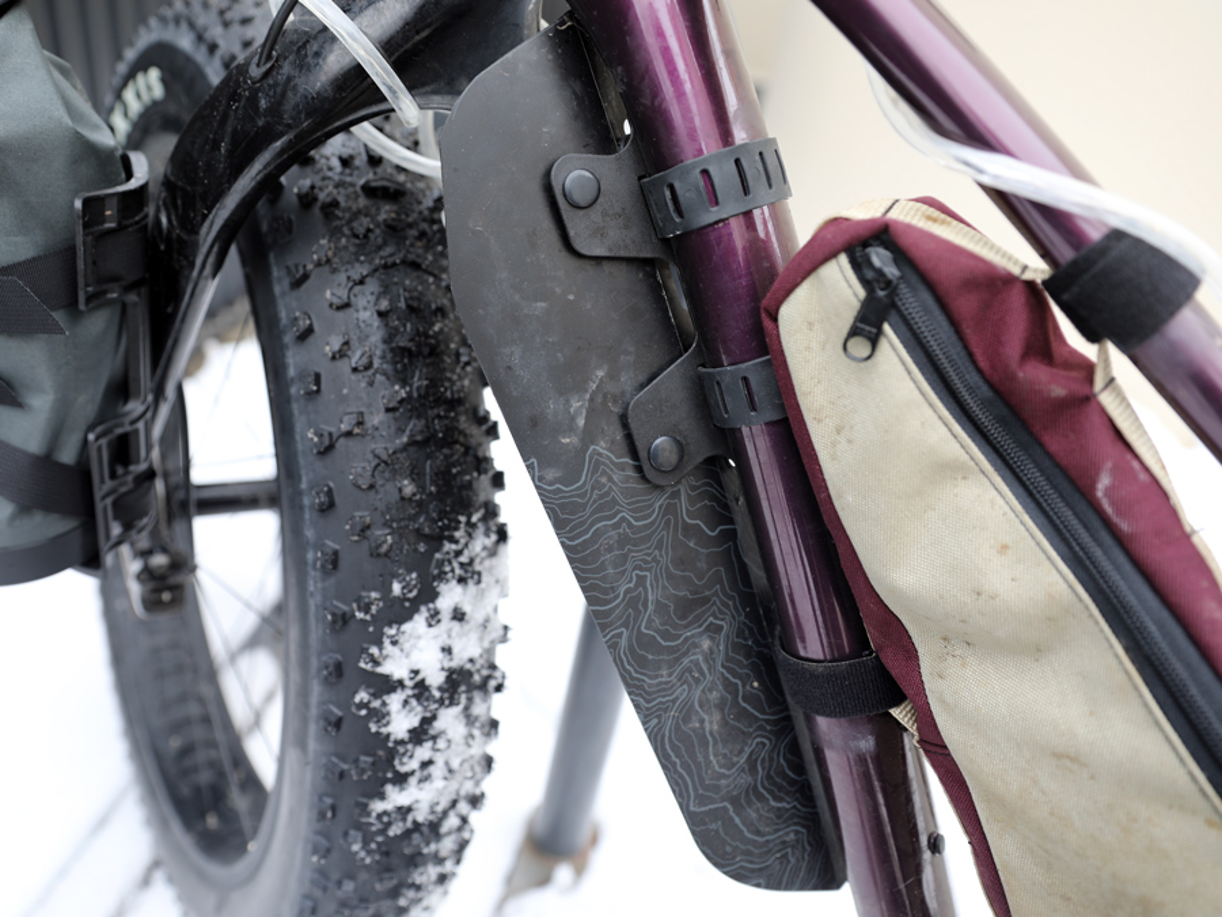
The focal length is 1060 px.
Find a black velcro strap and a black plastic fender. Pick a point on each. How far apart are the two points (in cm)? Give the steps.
Black velcro strap: at (1120, 290), depth ≈ 34.6 cm
Black plastic fender: at (598, 482), depth ≈ 43.5 cm
Difference across the image ≈ 18.4 cm
Depth difference = 43.5 - 34.6 = 8.9 cm
Distance = √(difference across the image² + depth difference²) = √(18.4² + 8.9²) = 20.4 cm
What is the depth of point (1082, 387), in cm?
35.4
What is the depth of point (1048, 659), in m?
0.37
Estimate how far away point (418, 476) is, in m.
0.56
